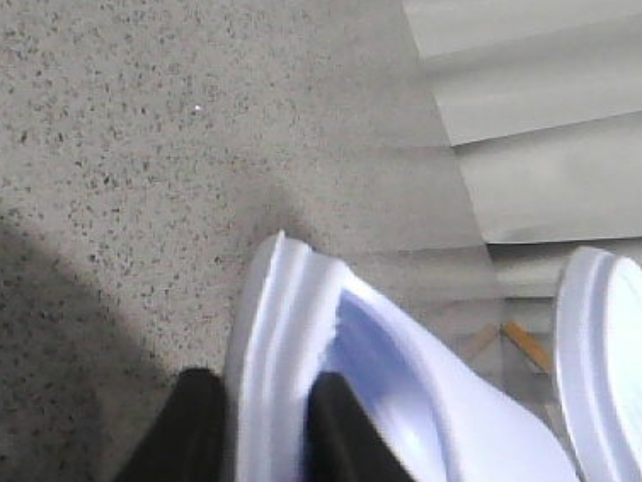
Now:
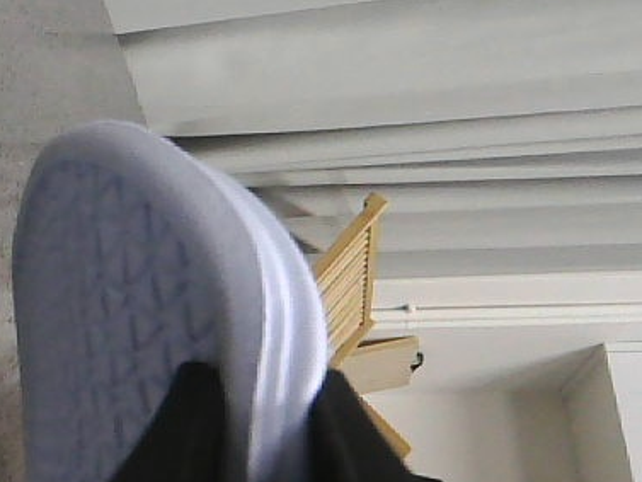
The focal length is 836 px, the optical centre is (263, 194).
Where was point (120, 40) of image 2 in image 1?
[455, 151]
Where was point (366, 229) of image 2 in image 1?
out of view
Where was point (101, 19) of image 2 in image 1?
[439, 134]
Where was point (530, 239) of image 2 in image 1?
out of view
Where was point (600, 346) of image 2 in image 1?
out of view
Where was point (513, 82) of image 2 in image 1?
out of view
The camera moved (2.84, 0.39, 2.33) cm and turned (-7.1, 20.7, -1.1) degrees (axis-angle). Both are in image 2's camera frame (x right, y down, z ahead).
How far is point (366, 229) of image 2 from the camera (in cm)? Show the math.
In image 1: out of view, so can't triangulate
Depth ~ 106.4 cm
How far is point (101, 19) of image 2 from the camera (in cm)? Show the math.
In image 1: (439, 134)
Lens distortion: small
Corrected for the turn = (439, 134) rotated by (7.1, -20.7, 1.1) degrees = (136, 29)
Disparity in x = 136 - 101 = 35 px
Pixels from centre = 136 - 263 = -127 px
Depth = (focal length * move right - pixels from centre * move ahead) / disparity = (836 * 2.84 - (-127) * 2.33) / 35 = (2374.24 - (-295.91)) / 35 = 2670.15 / 35 = 76.3 cm
